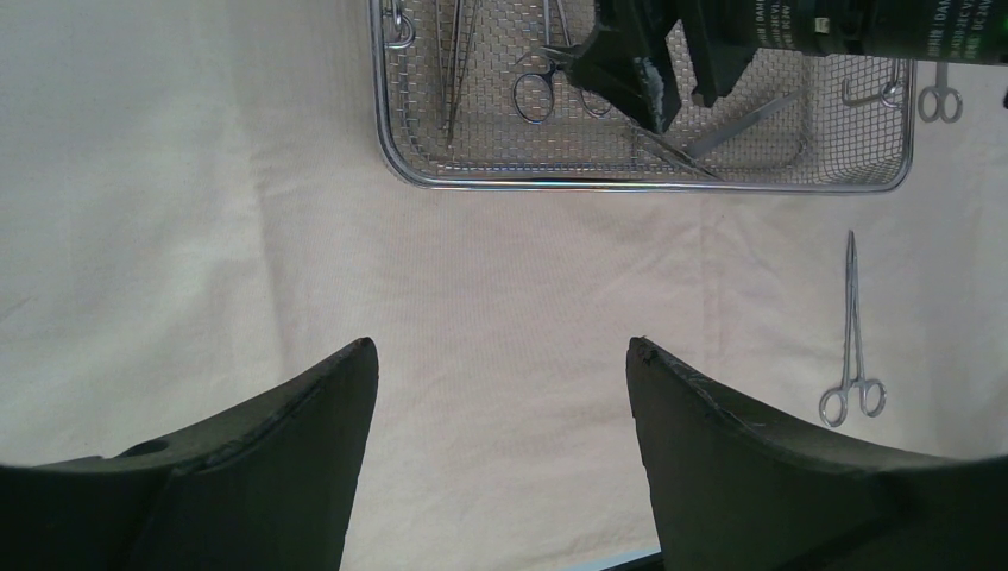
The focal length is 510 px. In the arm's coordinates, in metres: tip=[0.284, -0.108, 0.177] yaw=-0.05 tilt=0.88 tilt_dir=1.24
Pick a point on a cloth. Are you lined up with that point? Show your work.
Cloth: pixel (221, 244)
Spot straight below the gripper: (417, 304)
Error right in the image ≈ -0.104 m
Error up in the image ≈ 0.036 m
Image right, in the arm's axes = (cos(yaw), sin(yaw)) = (cos(-0.05), sin(-0.05)) = (0.999, -0.050)
Image up, in the arm's axes = (-sin(yaw), cos(yaw)) = (0.050, 0.999)
Move = error right * image right + error up * image up = -0.104 * (0.999, -0.050) + 0.036 * (0.050, 0.999) = (-0.102, 0.041) m
Target = tip + move = (0.284, -0.108) + (-0.102, 0.041) = (0.182, -0.067) m
Distance to move = sqrt((-0.102)^2 + 0.041^2) = 0.110 m
Lined up (within 0.02 m)? 0.110 >= 0.02, so no
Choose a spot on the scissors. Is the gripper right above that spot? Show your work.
Scissors: pixel (855, 381)
Spot straight below the gripper: (417, 304)
Error right in the image ≈ 0.368 m
Error up in the image ≈ -0.078 m
Image right, in the arm's axes = (cos(yaw), sin(yaw)) = (cos(-0.05), sin(-0.05)) = (0.999, -0.050)
Image up, in the arm's axes = (-sin(yaw), cos(yaw)) = (0.050, 0.999)
Move = error right * image right + error up * image up = 0.368 * (0.999, -0.050) + (-0.078) * (0.050, 0.999) = (0.364, -0.096) m
Target = tip + move = (0.284, -0.108) + (0.364, -0.096) = (0.648, -0.204) m
Distance to move = sqrt(0.364^2 + (-0.096)^2) = 0.376 m
Lined up (within 0.02 m)? 0.376 >= 0.02, so no
